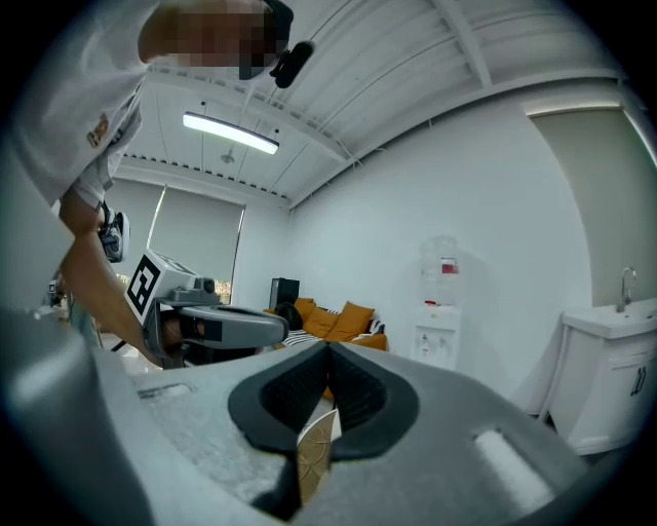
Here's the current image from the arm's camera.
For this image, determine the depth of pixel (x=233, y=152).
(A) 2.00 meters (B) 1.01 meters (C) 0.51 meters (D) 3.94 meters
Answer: (A)
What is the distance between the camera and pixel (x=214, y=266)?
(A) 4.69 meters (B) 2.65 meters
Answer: (B)
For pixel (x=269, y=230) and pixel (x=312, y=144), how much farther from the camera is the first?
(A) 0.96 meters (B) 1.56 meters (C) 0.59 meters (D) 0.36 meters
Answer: (B)
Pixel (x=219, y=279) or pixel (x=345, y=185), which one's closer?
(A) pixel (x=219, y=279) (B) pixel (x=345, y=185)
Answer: (B)
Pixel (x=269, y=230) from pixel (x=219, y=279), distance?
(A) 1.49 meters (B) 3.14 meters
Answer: (A)
